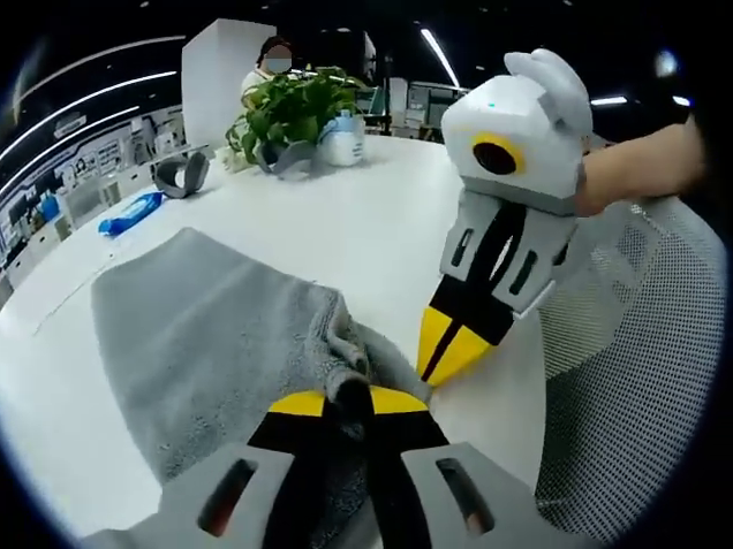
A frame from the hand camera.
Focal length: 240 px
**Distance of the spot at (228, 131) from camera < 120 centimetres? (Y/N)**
Y

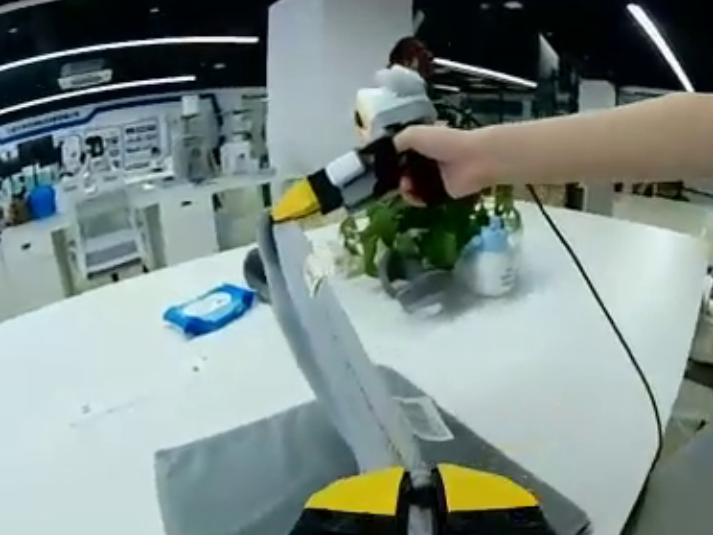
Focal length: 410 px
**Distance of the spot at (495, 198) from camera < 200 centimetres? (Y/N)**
Y

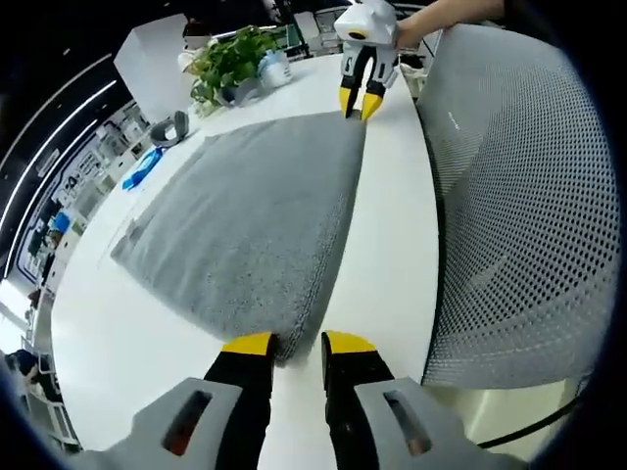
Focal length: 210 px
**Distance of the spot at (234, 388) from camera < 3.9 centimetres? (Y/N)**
N

